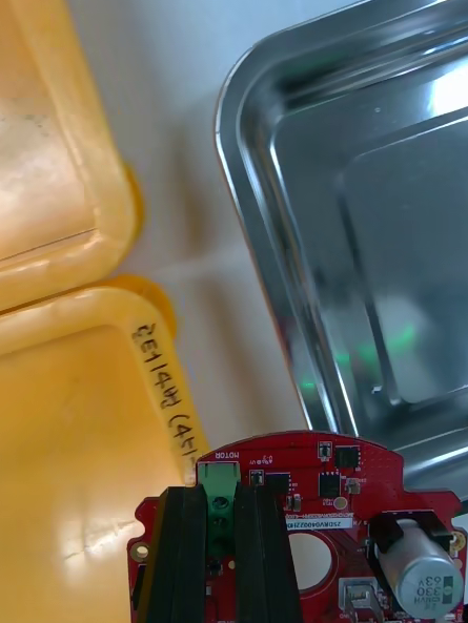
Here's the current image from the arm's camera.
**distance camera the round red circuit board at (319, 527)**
The depth is 119 mm.

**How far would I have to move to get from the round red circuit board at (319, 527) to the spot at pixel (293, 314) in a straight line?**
Roughly 100 mm in a straight line.

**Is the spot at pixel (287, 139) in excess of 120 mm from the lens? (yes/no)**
Yes

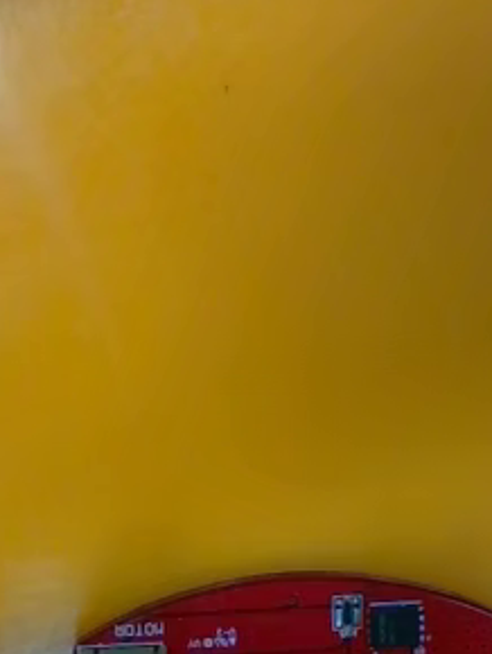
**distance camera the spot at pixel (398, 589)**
The depth is 111 mm.

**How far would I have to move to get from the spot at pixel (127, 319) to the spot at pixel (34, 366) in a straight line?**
Roughly 12 mm in a straight line.

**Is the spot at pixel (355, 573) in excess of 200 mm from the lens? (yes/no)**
No

